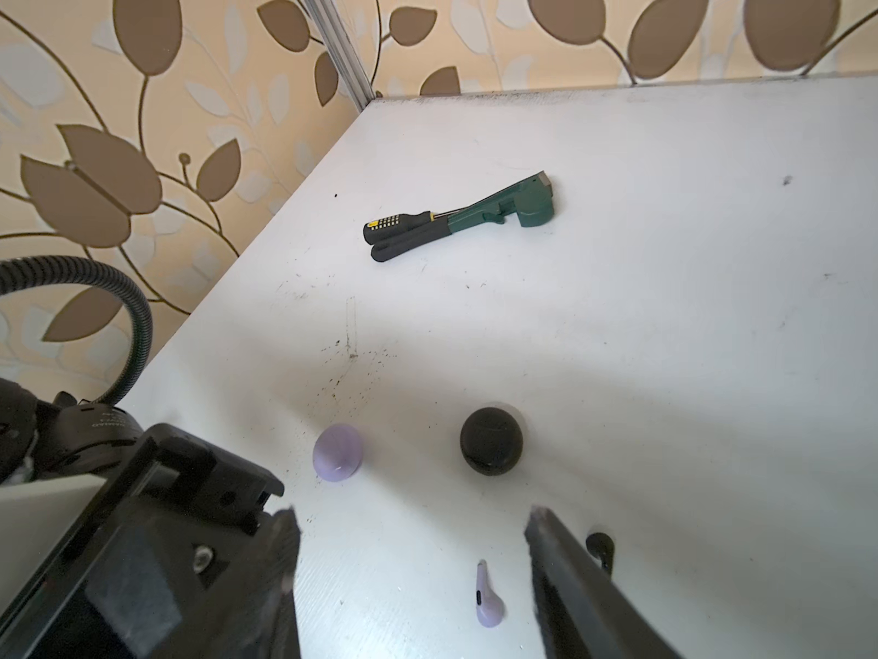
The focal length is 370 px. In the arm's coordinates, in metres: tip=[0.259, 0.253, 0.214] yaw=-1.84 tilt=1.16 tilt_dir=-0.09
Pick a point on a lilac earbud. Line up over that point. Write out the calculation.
Lilac earbud: at (487, 597)
Where the gripper would land: (523, 585)
Error right in the picture ≈ -0.023 m
Error up in the picture ≈ -0.005 m
Picture right, in the arm's axes = (cos(yaw), sin(yaw)) = (cos(-1.84), sin(-1.84)) = (-0.266, -0.964)
Picture up, in the arm's axes = (-sin(yaw), cos(yaw)) = (0.964, -0.266)
Move = error right × picture right + error up × picture up = -0.023 × (-0.266, -0.964) + (-0.005) × (0.964, -0.266) = (0.001, 0.024) m
Goal = tip + move = (0.259, 0.253) + (0.001, 0.024) = (0.260, 0.277) m
Length of the move = √(0.001² + 0.024²) = 0.024 m
Lined up before moving (within 0.02 m)? 0.024 ≥ 0.02, so no
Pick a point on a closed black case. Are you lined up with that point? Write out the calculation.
Closed black case: at (490, 440)
Where the gripper would land: (523, 585)
Error right in the picture ≈ -0.005 m
Error up in the picture ≈ 0.087 m
Picture right, in the arm's axes = (cos(yaw), sin(yaw)) = (cos(-1.84), sin(-1.84)) = (-0.266, -0.964)
Picture up, in the arm's axes = (-sin(yaw), cos(yaw)) = (0.964, -0.266)
Move = error right × picture right + error up × picture up = -0.005 × (-0.266, -0.964) + 0.087 × (0.964, -0.266) = (0.085, -0.018) m
Goal = tip + move = (0.259, 0.253) + (0.085, -0.018) = (0.344, 0.235) m
Length of the move = √(0.085² + (-0.018)²) = 0.087 m
Lined up (within 0.02 m)? 0.087 ≥ 0.02, so no
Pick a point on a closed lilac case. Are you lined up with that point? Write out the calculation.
Closed lilac case: at (339, 454)
Where the gripper would land: (523, 585)
Error right in the picture ≈ -0.141 m
Error up in the picture ≈ 0.095 m
Picture right, in the arm's axes = (cos(yaw), sin(yaw)) = (cos(-1.84), sin(-1.84)) = (-0.266, -0.964)
Picture up, in the arm's axes = (-sin(yaw), cos(yaw)) = (0.964, -0.266)
Move = error right × picture right + error up × picture up = -0.141 × (-0.266, -0.964) + 0.095 × (0.964, -0.266) = (0.129, 0.111) m
Goal = tip + move = (0.259, 0.253) + (0.129, 0.111) = (0.388, 0.364) m
Length of the move = √(0.129² + 0.111²) = 0.170 m
Lined up (within 0.02 m)? 0.170 ≥ 0.02, so no
